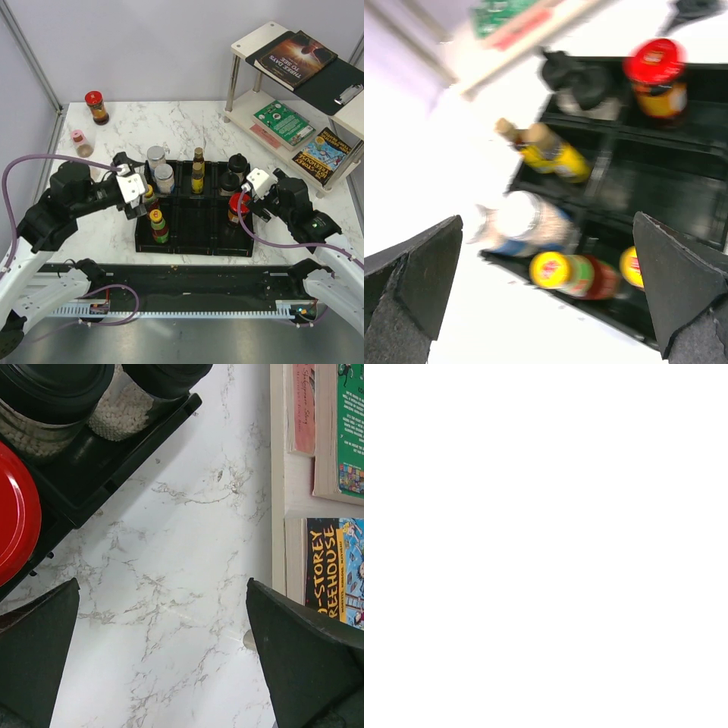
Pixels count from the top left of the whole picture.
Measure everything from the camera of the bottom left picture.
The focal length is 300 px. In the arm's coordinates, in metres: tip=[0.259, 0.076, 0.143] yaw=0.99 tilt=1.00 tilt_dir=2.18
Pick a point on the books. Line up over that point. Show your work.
Books: pixel (360, 425)
Spot straight below the gripper: (88, 573)
Offset right in the picture ≈ 0.267 m
Offset up in the picture ≈ 0.153 m
Picture right, in the arm's axes = (cos(yaw), sin(yaw)) = (cos(0.99), sin(0.99)) = (0.549, 0.836)
Picture up, in the arm's axes = (-sin(yaw), cos(yaw)) = (-0.836, 0.549)
Move = offset right × picture right + offset up × picture up = 0.267 × (0.549, 0.836) + 0.153 × (-0.836, 0.549) = (0.019, 0.307) m
New position = tip + move = (0.259, 0.076) + (0.019, 0.307) = (0.278, 0.383) m
Distance to move = √(0.019² + 0.307²) = 0.308 m
Lined up to begin with (within 0.02 m)? 0.308 ≥ 0.02, so no
